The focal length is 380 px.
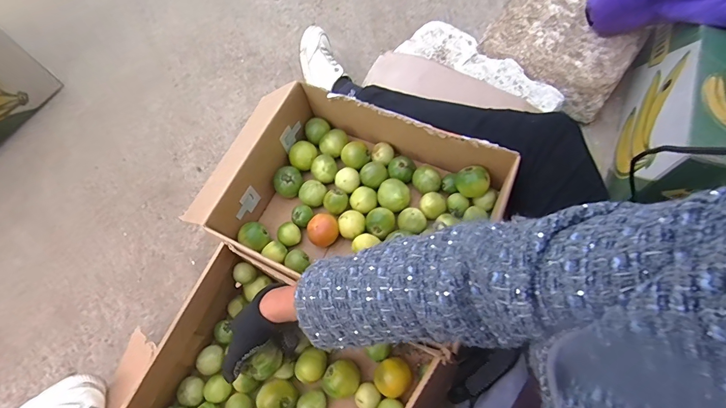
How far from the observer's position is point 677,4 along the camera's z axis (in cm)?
56.2

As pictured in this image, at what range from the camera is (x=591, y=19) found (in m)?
0.686

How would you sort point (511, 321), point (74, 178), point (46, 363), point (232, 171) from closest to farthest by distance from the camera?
point (511, 321)
point (232, 171)
point (46, 363)
point (74, 178)

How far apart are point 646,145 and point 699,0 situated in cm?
21.0

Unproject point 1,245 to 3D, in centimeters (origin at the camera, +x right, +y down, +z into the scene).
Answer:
(-68.0, 7.9, 71.1)

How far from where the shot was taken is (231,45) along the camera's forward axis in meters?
0.886

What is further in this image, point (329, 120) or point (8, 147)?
point (8, 147)

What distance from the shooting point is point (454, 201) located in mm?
573

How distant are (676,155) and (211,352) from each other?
0.672 m

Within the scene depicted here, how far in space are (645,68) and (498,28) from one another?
0.282m

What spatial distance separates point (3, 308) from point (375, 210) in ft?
2.252

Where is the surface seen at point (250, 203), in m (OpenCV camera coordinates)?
(-0.173, 0.000, 0.583)

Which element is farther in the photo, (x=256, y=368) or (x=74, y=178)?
(x=74, y=178)

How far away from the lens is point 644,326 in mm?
193

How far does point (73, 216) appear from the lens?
72.8 cm

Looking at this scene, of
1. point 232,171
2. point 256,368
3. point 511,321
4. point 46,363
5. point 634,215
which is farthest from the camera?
point 46,363

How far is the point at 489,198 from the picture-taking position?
0.566 metres

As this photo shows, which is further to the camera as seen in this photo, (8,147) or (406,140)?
(8,147)

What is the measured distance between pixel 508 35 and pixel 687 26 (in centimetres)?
28.1

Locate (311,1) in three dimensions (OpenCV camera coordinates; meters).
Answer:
(-0.127, -0.501, 0.934)

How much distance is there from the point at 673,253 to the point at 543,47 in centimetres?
63.3

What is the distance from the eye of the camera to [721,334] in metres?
0.166

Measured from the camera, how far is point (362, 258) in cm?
36.6
